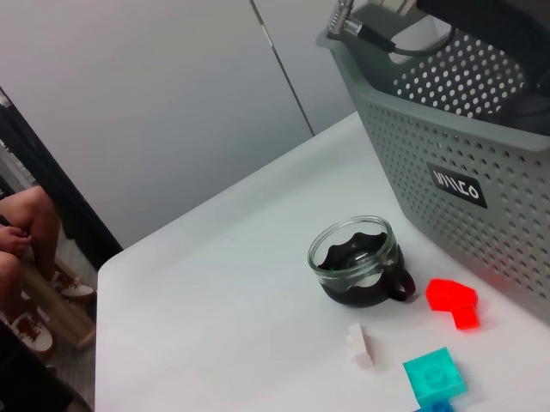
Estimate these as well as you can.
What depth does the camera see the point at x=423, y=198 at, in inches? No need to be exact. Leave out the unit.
16
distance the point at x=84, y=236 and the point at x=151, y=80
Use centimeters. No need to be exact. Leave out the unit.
55
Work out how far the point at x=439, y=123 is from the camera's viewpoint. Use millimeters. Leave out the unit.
296
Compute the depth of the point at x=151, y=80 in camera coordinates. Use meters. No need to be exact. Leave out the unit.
0.81
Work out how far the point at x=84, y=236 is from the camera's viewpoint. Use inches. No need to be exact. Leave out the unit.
48
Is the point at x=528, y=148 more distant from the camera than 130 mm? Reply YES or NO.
YES
